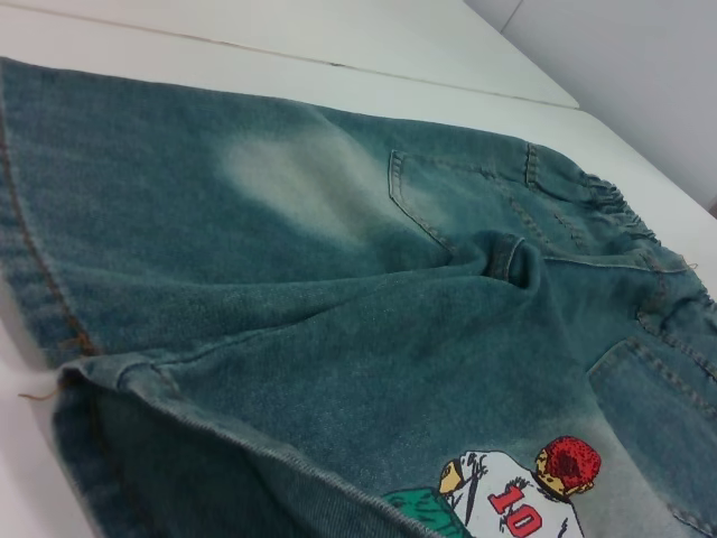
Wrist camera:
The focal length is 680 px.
How much is the distance from pixel 705,373 to the hem at 46,291?
Answer: 41.1 centimetres
Distance to pixel 491,409 exceeds distance to the hem at 46,291 by how much?
Answer: 8.0 centimetres
In terms of distance to the camera, which is greater: pixel 76,92 or pixel 705,373?
Answer: Pixel 705,373
Depth reading at pixel 233,257?
Answer: 31.1 centimetres
